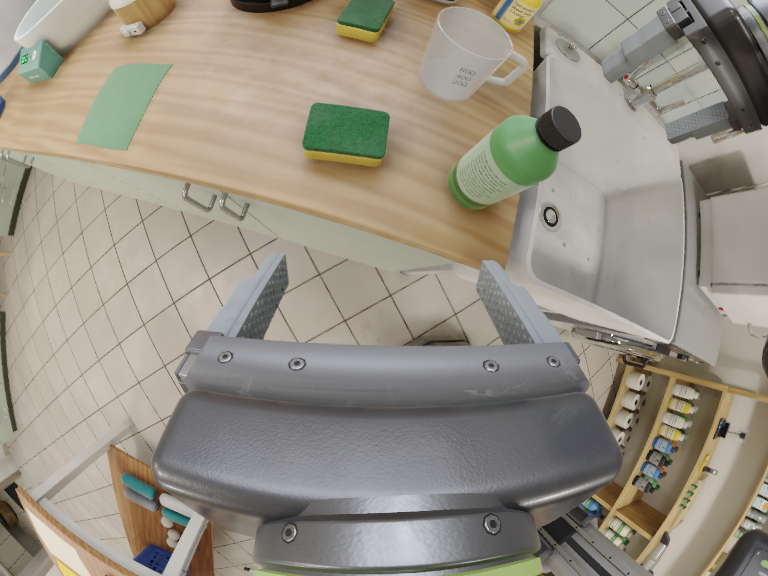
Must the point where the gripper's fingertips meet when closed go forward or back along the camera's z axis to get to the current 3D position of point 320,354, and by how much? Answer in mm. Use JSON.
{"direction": "back", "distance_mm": 90}

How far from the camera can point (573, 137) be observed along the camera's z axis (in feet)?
0.56

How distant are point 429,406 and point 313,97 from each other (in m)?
0.39

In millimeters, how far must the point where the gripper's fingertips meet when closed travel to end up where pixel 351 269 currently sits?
1035

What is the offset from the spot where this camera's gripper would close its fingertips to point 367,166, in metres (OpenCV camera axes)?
(-0.020, -0.138, 0.169)

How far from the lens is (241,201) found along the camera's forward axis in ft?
1.59

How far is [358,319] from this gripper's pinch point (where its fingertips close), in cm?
104.9

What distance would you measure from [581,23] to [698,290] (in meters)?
0.80

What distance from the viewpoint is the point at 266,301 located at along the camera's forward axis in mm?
126

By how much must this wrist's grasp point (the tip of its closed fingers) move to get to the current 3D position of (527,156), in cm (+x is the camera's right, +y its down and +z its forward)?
(12.1, -10.2, 4.5)

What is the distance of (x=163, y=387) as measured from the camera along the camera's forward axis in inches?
41.27

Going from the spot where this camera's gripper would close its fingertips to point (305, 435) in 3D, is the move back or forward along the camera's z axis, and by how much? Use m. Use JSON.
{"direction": "back", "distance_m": 0.112}

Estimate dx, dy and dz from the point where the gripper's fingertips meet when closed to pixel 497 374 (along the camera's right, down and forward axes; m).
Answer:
(0.029, 0.032, -0.094)

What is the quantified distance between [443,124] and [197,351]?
1.271 ft

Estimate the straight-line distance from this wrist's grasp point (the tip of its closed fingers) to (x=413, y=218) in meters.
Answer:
0.20

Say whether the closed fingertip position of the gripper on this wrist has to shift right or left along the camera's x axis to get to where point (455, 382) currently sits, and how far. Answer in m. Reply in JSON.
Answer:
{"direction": "right", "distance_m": 0.017}

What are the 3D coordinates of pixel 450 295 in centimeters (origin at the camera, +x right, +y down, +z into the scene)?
(29.3, 3.3, 126.2)

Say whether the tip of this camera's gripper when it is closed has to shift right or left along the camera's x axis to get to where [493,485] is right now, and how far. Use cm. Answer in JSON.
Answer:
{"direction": "right", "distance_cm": 2.0}

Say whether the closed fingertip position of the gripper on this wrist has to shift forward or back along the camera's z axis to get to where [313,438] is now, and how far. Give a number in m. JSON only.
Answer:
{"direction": "back", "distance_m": 0.112}

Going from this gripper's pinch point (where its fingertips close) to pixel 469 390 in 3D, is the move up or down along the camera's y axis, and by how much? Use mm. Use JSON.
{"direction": "down", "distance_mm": 34}
